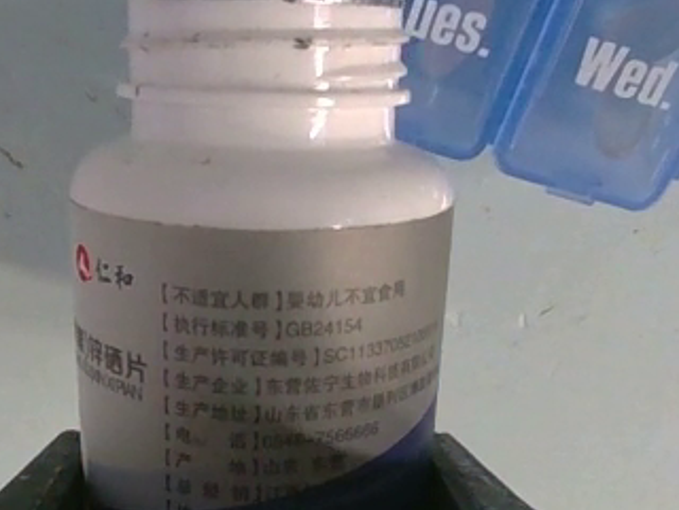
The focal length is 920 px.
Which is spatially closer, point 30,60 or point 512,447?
point 30,60

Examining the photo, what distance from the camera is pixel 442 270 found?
11.8 centimetres

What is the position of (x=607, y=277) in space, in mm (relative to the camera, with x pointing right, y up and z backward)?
(51, -5, -179)

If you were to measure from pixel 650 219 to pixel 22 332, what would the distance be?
0.425 ft

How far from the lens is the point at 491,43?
13.6cm

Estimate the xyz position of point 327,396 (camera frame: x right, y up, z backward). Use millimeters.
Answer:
(-2, -17, -107)

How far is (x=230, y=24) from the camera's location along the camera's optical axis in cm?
10.1

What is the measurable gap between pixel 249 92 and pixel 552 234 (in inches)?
3.51

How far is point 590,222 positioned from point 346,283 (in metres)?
0.083

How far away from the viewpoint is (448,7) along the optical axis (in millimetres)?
133

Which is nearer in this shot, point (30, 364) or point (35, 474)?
point (35, 474)

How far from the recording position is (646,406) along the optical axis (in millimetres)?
194

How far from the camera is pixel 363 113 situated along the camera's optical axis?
108mm

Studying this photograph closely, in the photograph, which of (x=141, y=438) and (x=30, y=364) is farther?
(x=30, y=364)

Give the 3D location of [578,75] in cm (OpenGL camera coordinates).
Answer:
(3.4, 2.6, -13.8)

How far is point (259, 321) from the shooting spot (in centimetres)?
10.3

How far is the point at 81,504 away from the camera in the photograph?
0.119m

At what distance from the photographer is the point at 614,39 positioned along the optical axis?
135 mm

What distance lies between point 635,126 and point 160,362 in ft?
0.265

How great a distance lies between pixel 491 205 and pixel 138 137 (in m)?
0.082

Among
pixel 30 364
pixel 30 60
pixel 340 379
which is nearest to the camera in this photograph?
pixel 340 379

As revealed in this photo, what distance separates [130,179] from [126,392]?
1.01 inches

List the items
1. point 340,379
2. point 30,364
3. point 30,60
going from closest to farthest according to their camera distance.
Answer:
point 340,379
point 30,60
point 30,364
